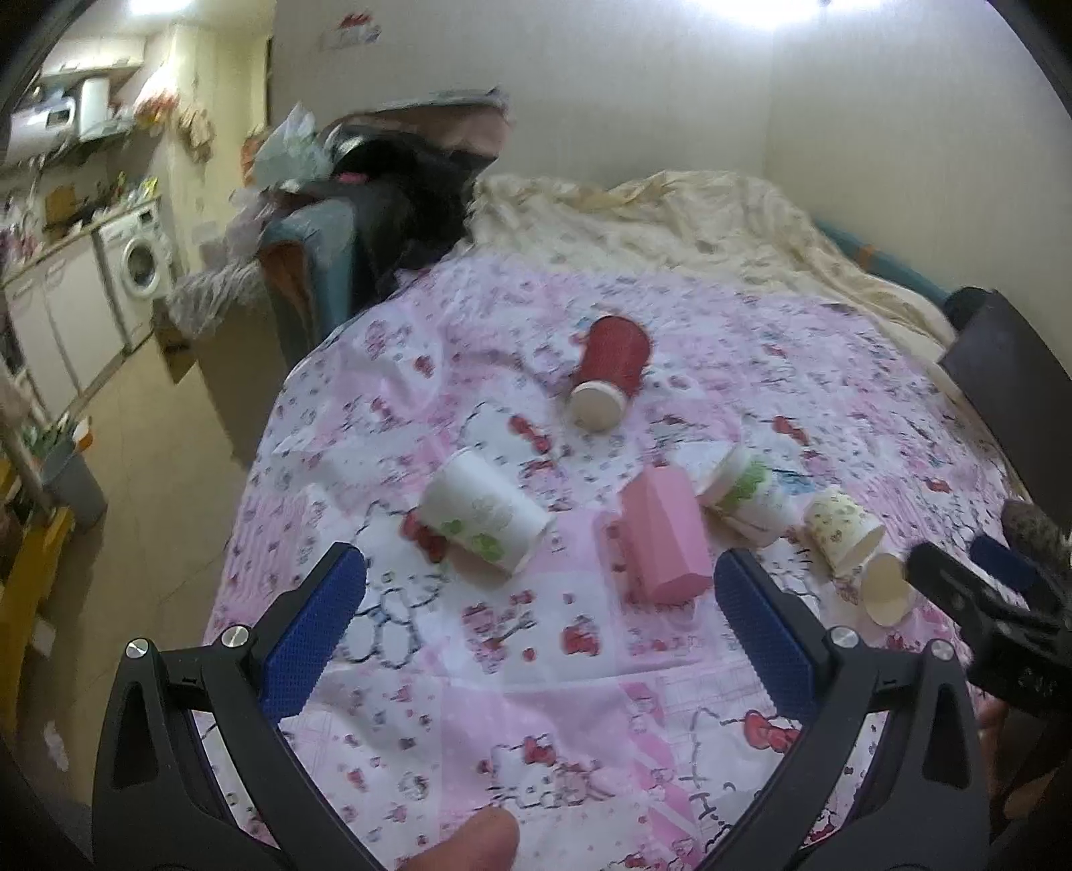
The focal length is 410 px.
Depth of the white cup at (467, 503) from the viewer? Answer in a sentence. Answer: Seen from the camera, the white cup at (467, 503) lies at a depth of 277mm.
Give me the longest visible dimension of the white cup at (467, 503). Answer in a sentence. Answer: The real-world length of the white cup at (467, 503) comes to approximately 86mm.
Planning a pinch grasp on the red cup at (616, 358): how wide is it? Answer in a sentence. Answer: A grasp on the red cup at (616, 358) requires a jaw opening of about 72mm.
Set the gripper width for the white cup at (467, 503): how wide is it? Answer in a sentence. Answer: Edge to edge, the white cup at (467, 503) spans 58mm.
